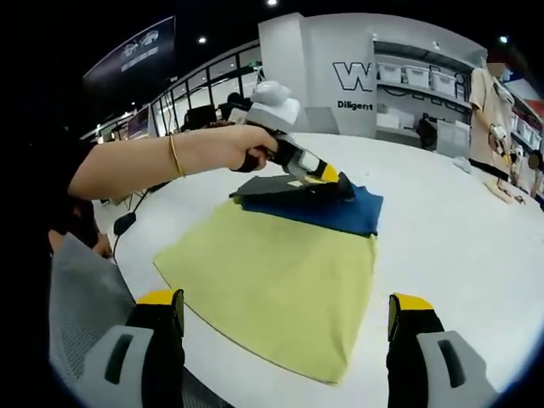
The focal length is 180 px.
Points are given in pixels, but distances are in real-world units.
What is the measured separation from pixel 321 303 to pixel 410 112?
107.08 inches

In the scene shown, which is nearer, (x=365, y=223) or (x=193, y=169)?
(x=193, y=169)

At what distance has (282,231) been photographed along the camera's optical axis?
32.5cm

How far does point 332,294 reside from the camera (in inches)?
8.29

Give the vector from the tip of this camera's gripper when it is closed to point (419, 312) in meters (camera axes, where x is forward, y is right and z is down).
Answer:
(-0.062, 0.065, 0.000)

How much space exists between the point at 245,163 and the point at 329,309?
217mm

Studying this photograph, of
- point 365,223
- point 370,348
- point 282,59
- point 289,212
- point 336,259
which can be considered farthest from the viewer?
point 282,59

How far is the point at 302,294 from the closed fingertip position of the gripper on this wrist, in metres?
0.104

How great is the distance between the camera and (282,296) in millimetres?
218

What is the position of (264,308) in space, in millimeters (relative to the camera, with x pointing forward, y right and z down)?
(204, -22, 122)

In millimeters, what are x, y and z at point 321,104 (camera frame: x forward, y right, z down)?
(2279, 591, -1613)

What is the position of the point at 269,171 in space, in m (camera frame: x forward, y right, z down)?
(0.576, -0.040, -0.137)

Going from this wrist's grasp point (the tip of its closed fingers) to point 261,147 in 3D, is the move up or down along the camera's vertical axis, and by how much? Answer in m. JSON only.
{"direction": "up", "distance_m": 0.144}

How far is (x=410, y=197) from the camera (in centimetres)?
37.3

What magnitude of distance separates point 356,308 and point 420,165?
673 millimetres

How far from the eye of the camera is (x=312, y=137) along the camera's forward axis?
981 mm

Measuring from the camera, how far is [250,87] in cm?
299.1

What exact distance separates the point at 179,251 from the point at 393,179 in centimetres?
58.6

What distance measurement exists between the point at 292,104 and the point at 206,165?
0.483 ft

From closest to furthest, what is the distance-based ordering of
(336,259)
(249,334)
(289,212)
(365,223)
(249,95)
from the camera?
(249,334) < (336,259) < (365,223) < (289,212) < (249,95)

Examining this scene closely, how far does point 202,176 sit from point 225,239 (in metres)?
0.412

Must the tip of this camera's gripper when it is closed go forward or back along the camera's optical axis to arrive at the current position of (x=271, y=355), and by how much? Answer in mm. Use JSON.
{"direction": "forward", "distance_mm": 24}

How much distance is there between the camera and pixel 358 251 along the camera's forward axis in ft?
0.868

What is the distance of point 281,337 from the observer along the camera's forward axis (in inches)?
6.71

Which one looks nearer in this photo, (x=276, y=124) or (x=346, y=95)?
(x=276, y=124)

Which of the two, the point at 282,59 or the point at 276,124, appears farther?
the point at 282,59

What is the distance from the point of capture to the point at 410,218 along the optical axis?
31.3 centimetres
